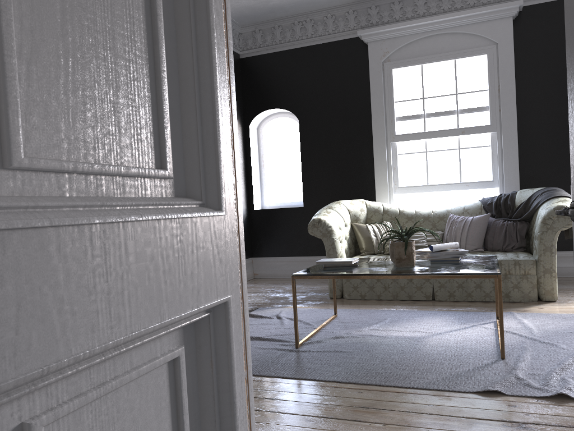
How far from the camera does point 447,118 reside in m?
6.65

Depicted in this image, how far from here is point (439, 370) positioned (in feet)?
10.1

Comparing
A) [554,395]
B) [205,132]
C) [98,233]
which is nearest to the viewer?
[98,233]

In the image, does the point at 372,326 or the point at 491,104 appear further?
the point at 491,104

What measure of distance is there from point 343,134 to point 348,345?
13.8 feet

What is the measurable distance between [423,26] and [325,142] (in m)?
2.04

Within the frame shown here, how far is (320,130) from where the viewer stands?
7385 millimetres

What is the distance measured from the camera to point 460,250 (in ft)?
13.1

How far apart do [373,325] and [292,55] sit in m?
4.74

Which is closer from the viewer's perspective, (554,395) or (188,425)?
(188,425)

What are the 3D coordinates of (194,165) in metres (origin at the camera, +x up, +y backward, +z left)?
(0.11, -0.91, 0.17)

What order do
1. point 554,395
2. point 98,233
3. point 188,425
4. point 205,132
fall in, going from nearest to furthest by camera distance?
point 98,233 < point 188,425 < point 205,132 < point 554,395

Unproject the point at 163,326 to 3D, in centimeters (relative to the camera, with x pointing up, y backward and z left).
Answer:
(-15, -75, 19)

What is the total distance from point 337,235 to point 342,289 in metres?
0.62

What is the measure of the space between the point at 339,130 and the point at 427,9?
6.49 ft

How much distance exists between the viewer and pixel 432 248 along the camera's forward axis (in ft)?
13.0

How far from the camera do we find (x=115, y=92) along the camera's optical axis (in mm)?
744

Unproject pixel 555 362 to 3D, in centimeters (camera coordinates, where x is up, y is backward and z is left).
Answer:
(-85, -310, -168)

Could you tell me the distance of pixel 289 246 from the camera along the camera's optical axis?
7657 mm

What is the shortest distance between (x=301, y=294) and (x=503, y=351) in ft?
10.3

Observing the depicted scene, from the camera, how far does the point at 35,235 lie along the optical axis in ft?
1.80

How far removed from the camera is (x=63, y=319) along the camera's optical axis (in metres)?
0.58
